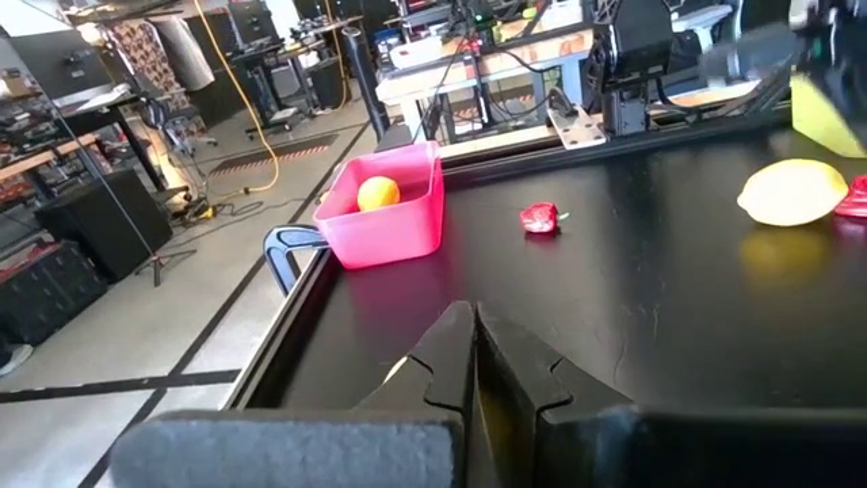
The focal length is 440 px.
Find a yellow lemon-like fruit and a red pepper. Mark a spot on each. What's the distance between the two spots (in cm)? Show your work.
Yellow lemon-like fruit: at (793, 191), depth ≈ 33.7 cm
Red pepper: at (539, 216), depth ≈ 43.8 cm
Gap across the image ≈ 17.5 cm
Depth gap = 43.8 − 33.7 = 10.1 cm
Straight-line distance = √(gap across the image² + depth gap²) = √(17.5² + 10.1²) = 20.2 cm
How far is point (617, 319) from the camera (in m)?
0.319
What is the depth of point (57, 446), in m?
1.630
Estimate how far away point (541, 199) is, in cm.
50.6
